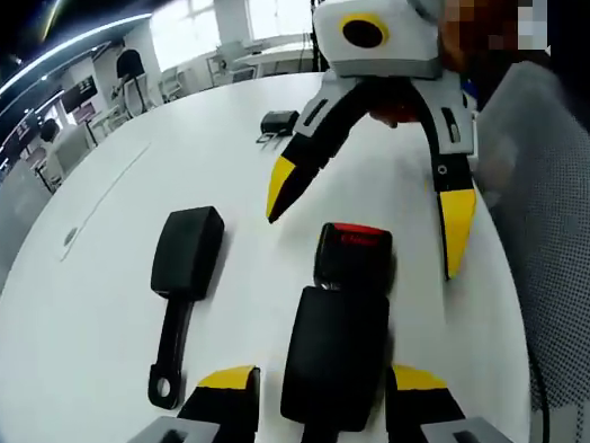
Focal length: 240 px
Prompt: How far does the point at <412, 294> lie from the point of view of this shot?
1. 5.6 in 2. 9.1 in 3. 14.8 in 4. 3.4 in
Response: 1. 5.6 in

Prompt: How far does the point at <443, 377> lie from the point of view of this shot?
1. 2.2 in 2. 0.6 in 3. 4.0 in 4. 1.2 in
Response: 3. 4.0 in

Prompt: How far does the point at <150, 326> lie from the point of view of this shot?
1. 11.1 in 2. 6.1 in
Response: 2. 6.1 in

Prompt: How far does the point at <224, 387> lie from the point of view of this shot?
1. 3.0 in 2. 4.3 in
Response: 1. 3.0 in

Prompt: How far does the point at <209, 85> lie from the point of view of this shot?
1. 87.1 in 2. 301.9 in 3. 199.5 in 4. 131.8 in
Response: 4. 131.8 in

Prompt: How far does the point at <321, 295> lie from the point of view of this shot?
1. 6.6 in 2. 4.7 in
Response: 2. 4.7 in

